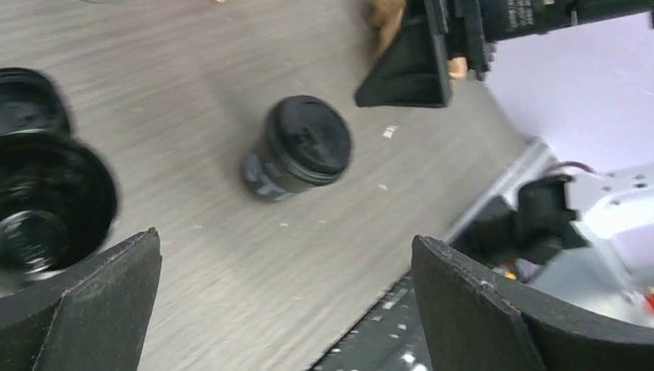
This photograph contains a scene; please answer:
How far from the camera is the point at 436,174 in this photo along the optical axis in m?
0.658

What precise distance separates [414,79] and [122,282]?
10.89 inches

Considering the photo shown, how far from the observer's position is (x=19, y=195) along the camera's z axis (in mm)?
297

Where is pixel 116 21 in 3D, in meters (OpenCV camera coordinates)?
(-0.218, -0.169, 0.457)

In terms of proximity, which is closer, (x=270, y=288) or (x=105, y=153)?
(x=105, y=153)

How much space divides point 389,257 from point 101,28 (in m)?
0.403

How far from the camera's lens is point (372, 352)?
1.615 ft

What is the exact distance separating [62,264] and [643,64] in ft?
2.624

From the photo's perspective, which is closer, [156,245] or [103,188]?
[156,245]

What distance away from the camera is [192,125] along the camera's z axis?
0.466 meters

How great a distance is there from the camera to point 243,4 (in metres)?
0.565

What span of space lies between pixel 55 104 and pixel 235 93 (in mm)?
216

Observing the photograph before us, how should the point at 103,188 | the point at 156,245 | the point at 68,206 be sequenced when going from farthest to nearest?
the point at 68,206 > the point at 103,188 > the point at 156,245

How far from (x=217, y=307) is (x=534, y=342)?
0.376m

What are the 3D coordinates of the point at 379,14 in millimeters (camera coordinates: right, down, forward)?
(77, -254, 687)

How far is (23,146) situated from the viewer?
257 millimetres

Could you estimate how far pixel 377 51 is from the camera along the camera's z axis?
0.681 meters

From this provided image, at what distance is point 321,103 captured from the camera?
43.4 cm

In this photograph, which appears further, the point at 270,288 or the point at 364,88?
the point at 270,288

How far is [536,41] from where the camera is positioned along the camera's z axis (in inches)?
30.64

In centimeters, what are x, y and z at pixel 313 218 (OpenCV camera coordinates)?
(-1.6, 3.7, 51.2)

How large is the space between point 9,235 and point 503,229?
531 millimetres

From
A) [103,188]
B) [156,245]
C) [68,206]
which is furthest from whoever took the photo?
[68,206]
